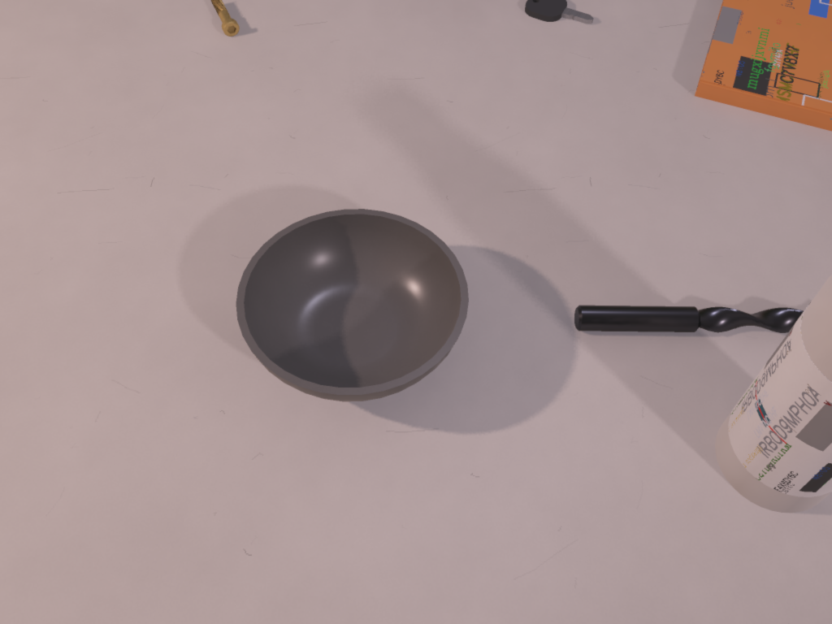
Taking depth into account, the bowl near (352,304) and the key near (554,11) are 9.4 inches apart.
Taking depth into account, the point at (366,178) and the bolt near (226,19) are 5.7 inches apart.
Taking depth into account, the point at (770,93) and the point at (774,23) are 2.5 inches apart.
